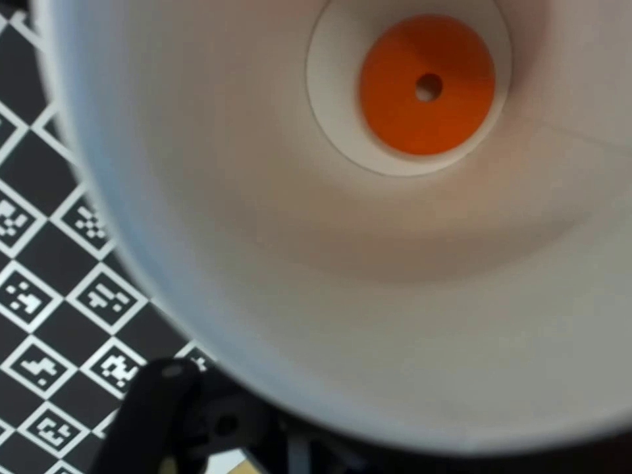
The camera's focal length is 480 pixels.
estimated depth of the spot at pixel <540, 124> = 4.5 in.
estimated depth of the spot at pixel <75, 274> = 6.4 in.
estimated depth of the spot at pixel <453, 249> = 3.8 in.
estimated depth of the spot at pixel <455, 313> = 3.0 in.
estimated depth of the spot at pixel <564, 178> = 3.7 in.
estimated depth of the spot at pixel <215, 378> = 4.5 in.
